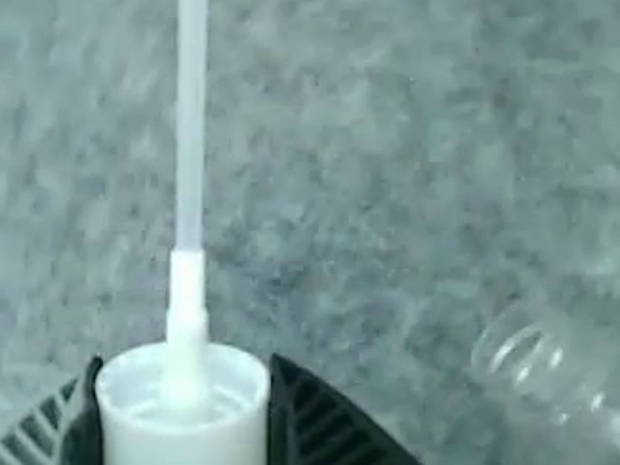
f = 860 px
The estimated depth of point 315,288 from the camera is 174 millimetres.
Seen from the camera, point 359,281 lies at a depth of 176 millimetres.
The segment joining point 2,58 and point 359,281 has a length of 86 millimetres.
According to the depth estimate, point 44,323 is 175 millimetres from the camera.
